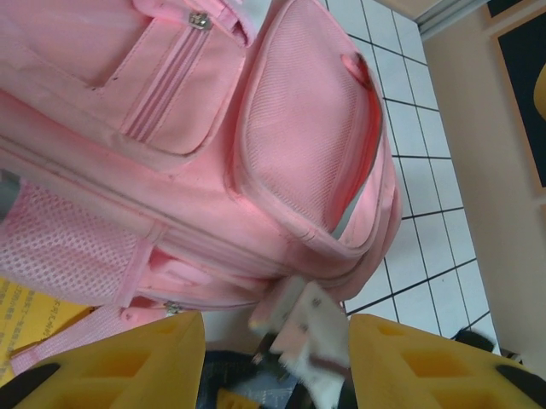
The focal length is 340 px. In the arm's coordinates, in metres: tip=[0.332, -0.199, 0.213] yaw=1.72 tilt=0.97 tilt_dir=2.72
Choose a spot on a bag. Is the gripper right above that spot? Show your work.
Bag: pixel (196, 144)
Going straight down, the gripper lands at: (109, 317)
Offset right in the picture ~ 0.008 m
Offset up in the picture ~ 0.092 m
Picture right, in the arm's axes = (cos(yaw), sin(yaw)) = (cos(1.72), sin(1.72)) = (-0.149, 0.989)
Picture up, in the arm's axes = (-sin(yaw), cos(yaw)) = (-0.989, -0.149)
Move = offset right * picture right + offset up * picture up = 0.008 * (-0.149, 0.989) + 0.092 * (-0.989, -0.149) = (-0.092, -0.006) m
Target = tip + move = (0.332, -0.199) + (-0.092, -0.006) = (0.240, -0.205) m
Distance to move = sqrt((-0.092)**2 + (-0.006)**2) = 0.092 m
Lined up (within 0.02 m)? 0.092 >= 0.02, so no
